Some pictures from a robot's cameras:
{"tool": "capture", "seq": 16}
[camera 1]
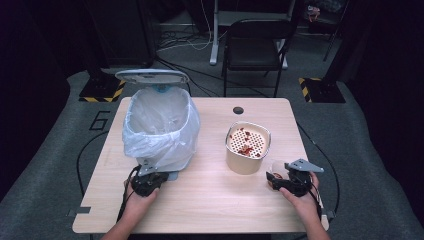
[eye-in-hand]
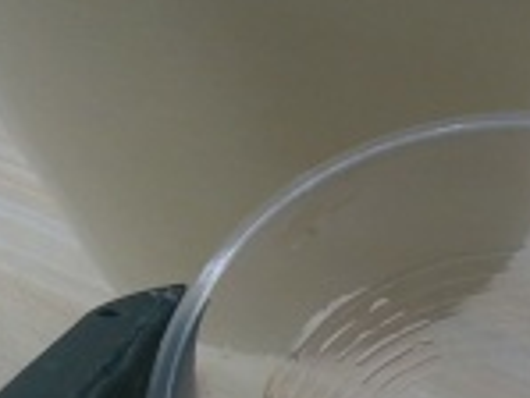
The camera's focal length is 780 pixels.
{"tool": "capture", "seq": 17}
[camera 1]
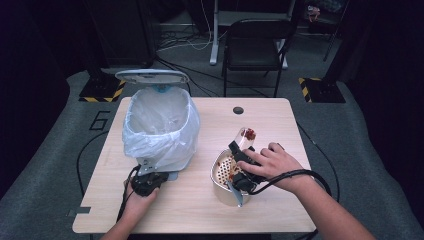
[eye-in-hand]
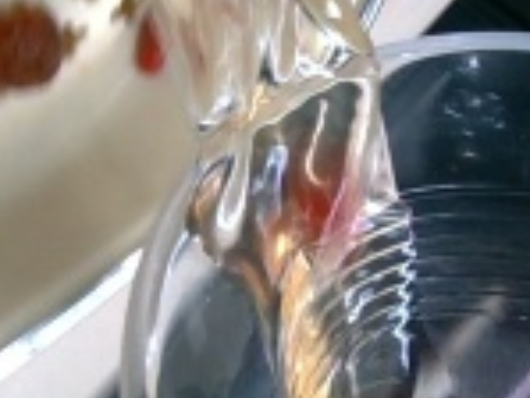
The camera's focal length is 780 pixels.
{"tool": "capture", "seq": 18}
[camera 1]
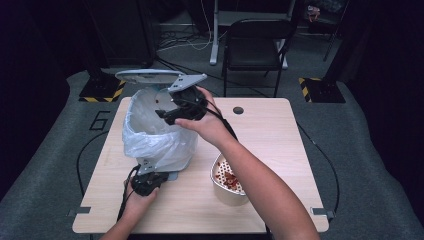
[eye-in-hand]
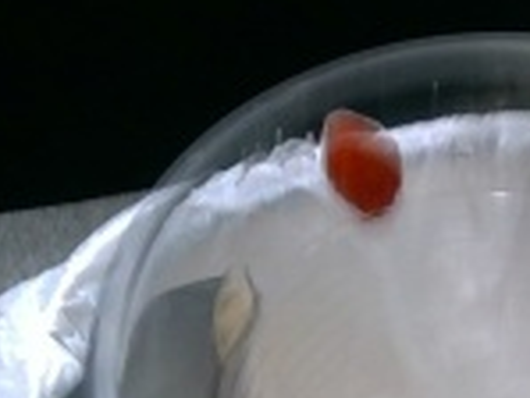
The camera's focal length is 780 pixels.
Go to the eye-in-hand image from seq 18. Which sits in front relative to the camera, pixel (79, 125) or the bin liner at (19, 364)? The bin liner at (19, 364), by the look of it.
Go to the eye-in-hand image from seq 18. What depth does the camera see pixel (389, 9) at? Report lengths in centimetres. 108.7 centimetres.
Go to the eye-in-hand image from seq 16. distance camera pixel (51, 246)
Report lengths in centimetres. Looks like 23.0 centimetres.
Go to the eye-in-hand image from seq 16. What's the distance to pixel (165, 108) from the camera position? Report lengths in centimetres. Roughly 13.6 centimetres.
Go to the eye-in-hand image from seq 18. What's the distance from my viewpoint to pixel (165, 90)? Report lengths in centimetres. About 114.8 centimetres.
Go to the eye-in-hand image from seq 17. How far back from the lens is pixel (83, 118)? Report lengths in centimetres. Pixel (83, 118) sits about 33.5 centimetres away.
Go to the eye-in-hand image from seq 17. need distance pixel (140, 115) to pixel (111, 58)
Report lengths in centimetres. ~4.4 centimetres
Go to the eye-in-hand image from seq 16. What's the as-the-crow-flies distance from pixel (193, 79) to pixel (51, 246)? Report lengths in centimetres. Best guess: 11.6 centimetres.
